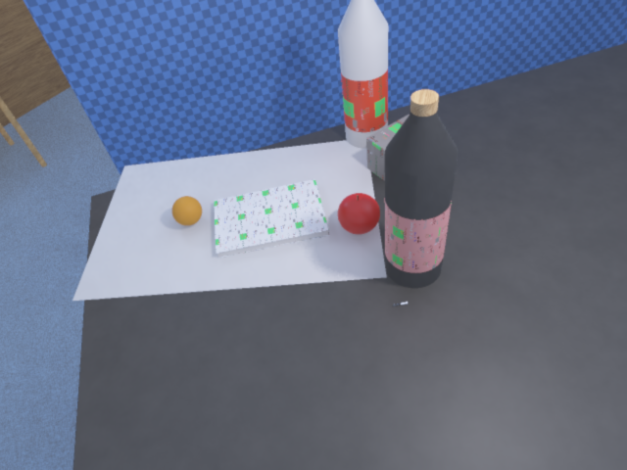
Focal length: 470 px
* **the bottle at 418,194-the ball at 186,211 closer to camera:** The bottle.
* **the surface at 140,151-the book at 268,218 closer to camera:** The book at 268,218.
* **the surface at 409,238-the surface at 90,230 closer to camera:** The surface at 409,238.
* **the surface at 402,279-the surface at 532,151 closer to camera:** The surface at 402,279.
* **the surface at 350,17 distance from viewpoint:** 79.8 centimeters.
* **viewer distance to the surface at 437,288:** 73.1 centimeters.
